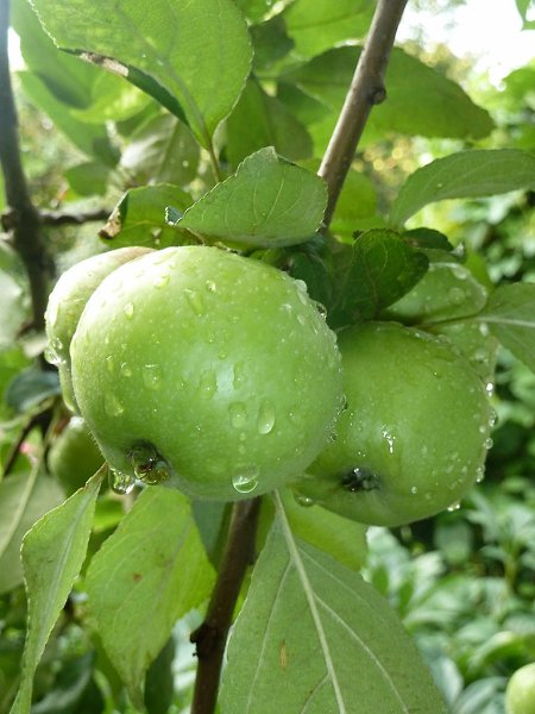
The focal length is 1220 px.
Is the green apple near (207, 373) more than 1 inch in width? (Y/N)
Y
depth from camera for the green apple near (207, 373)
10.9 inches or so.
How far from the camera would you say the green leaf near (54, 574) is?
Roughly 12.8 inches.
